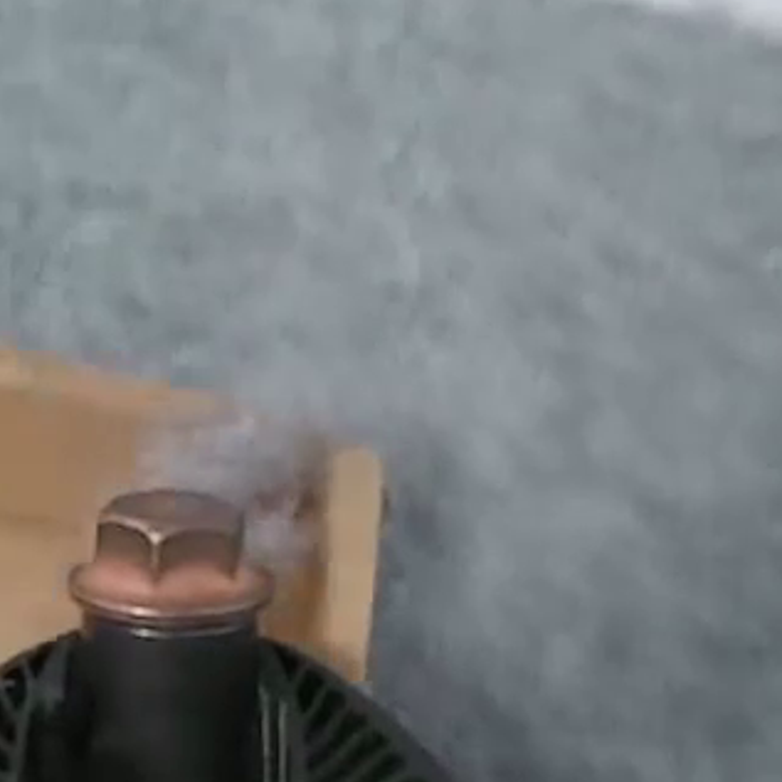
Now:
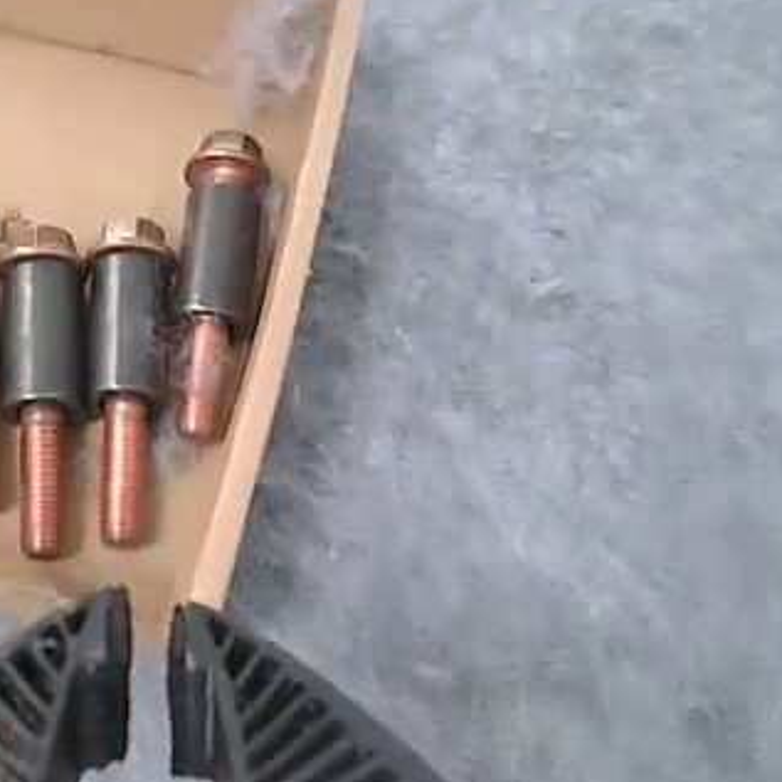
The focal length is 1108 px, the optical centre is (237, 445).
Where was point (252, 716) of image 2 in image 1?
on the gripper
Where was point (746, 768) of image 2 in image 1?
out of view
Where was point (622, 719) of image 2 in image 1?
out of view
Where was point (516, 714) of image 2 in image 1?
out of view
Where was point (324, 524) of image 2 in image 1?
out of view
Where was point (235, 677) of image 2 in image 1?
on the gripper
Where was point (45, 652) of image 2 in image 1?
on the gripper
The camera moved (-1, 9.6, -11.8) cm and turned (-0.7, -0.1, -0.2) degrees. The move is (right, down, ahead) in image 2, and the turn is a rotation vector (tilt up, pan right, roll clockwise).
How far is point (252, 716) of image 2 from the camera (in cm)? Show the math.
Same point in image 1: it moves with the camera, so can't triangulate
Depth by eye ~ 11.1 cm
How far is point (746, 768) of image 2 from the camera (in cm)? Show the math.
Same point in image 1: out of view, so can't triangulate
Depth by eye ~ 27.3 cm
